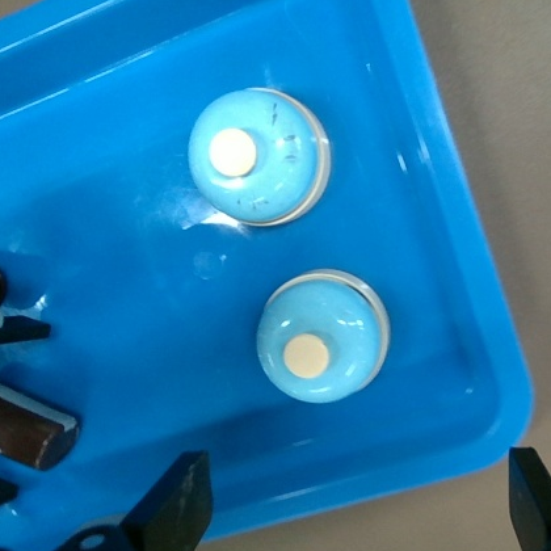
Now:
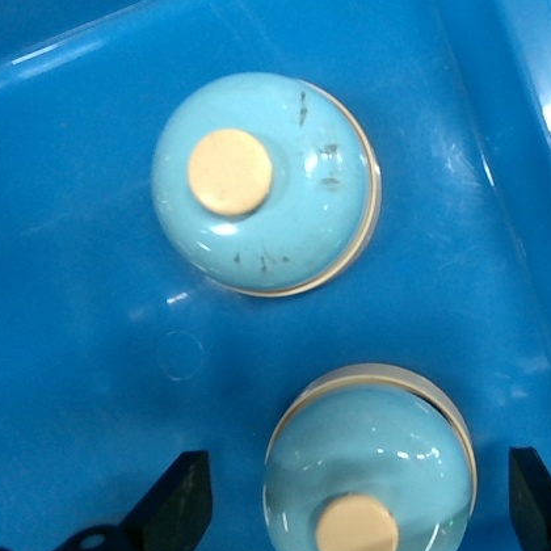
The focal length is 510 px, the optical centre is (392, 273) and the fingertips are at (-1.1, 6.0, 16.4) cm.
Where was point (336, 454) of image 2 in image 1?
[297, 317]
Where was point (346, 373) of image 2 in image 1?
[309, 273]
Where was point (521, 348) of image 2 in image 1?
[418, 263]
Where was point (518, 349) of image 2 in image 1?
[417, 264]
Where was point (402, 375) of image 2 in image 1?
[343, 275]
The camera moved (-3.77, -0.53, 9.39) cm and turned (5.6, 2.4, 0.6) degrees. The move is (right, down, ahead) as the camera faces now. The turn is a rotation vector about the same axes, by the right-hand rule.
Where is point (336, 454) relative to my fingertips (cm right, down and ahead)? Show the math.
In image 1: (297, 317)
Lens distortion: small
Without the rotation = (297, 317) rotated by (-5.6, -2.4, -0.6) degrees = (274, 370)
Shift in y = 370 - 454 = -84 px
Pixels from centre = 370 - 273 = 97 px
Depth = (focal length * move down - pixels from centre * move ahead) / shift = (510 * (-0.53) - 97 * 9.39) / (-84) = (-270.3 - 910.83) / (-84) = -1181.13 / (-84) = 14.1 cm
Right of the camera = (x - centre x) * depth / focal length = (336 - 392) * 14.1 / 510 = -1.5 cm
Down from the camera = (y - centre y) * depth / focal length = (454 - 273) * 14.1 / 510 = 5.0 cm
Offset = (right, down, depth) - fingertips = (-1.5, 5.0, 14.1) - (-1.1, 6.0, 16.4) = (-0.4, -1.0, -2.3) cm
Between the fingers? maybe
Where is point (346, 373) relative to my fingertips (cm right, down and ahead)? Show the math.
In image 1: (309, 273)
Lens distortion: small
Without the rotation = (309, 273) rotated by (-5.6, -2.4, -0.6) degrees = (287, 324)
Shift in x = 287 - 346 = -59 px
Pixels from centre = 287 - 392 = -105 px
Depth = (focal length * move right - pixels from centre * move ahead) / shift = (510 * (-3.77) - (-105) * 9.39) / (-59) = (-1922.7 - (-985.95)) / (-59) = -936.75 / (-59) = 15.9 cm
Right of the camera = (x - centre x) * depth / focal length = (346 - 392) * 15.9 / 510 = -1.4 cm
Down from the camera = (y - centre y) * depth / focal length = (373 - 273) * 15.9 / 510 = 3.1 cm
Offset = (right, down, depth) - fingertips = (-1.4, 3.1, 15.9) - (-1.1, 6.0, 16.4) = (-0.3, -2.9, -0.5) cm
Between the fingers? no
